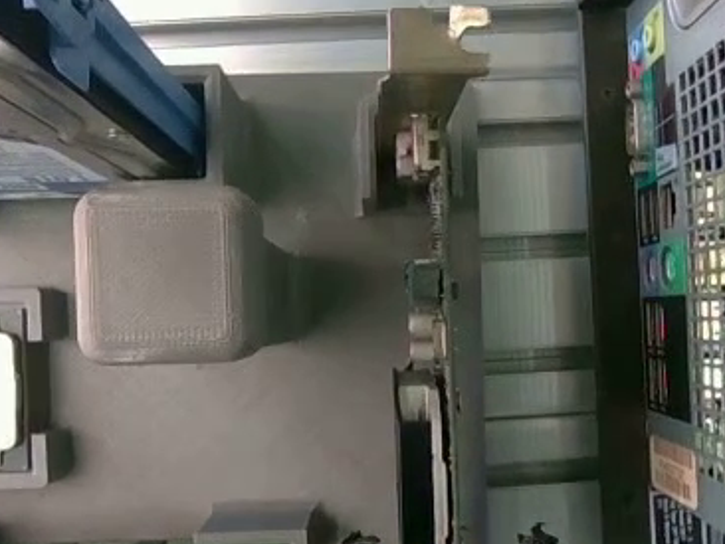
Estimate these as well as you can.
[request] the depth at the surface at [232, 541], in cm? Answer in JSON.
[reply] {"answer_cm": 24.0}
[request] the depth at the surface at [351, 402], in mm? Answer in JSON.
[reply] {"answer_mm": 266}
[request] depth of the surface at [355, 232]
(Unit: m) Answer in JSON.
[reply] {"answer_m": 0.268}
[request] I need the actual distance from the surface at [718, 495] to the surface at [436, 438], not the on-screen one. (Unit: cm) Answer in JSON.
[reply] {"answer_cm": 7.7}
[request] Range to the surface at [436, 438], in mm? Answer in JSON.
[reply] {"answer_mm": 188}
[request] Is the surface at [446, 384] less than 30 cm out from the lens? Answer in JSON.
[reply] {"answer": true}
